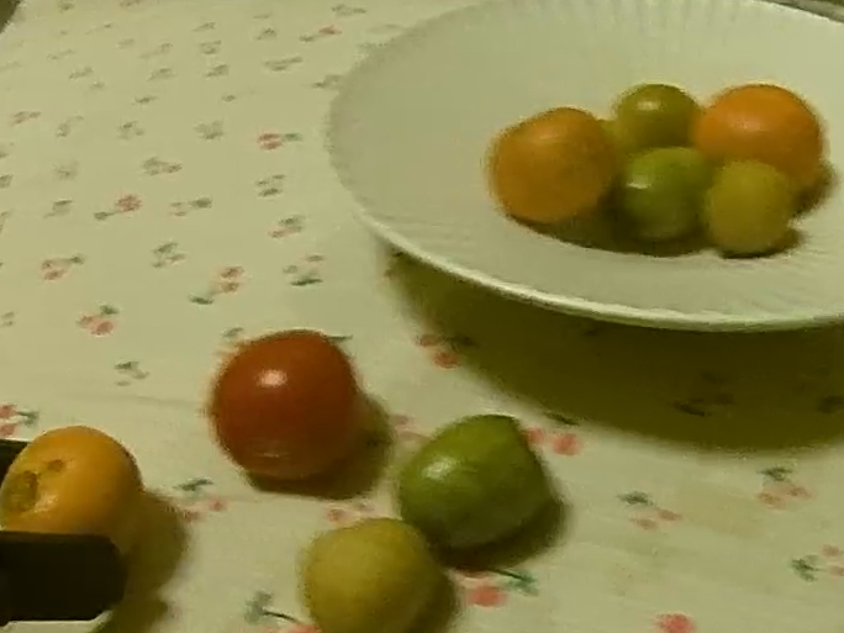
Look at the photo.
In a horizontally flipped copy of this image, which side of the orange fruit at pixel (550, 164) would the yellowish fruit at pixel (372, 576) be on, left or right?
right
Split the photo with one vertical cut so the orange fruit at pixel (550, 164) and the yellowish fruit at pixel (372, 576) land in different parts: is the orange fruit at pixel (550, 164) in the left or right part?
right
